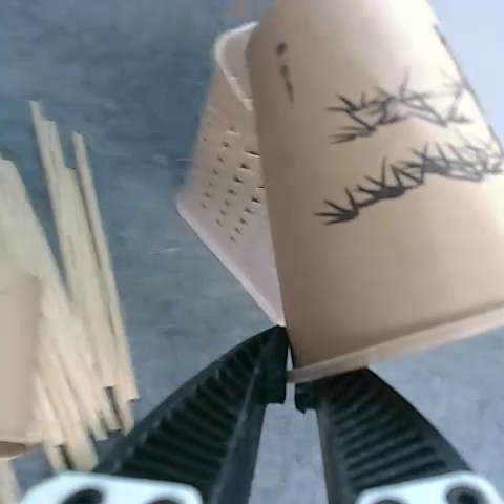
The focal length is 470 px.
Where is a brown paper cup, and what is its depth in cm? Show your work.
Location: (6, 291)
Edges: (7, 265), (7, 456)
Size in the image = 456 - 265 = 191 px
Real size ≈ 10.1 cm
Distance from the camera = focal length * real size / size in the image = 470 * 10.1 / 191 = 24.9 cm
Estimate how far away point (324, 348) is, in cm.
10.8
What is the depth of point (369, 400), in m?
0.100
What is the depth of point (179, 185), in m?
0.362
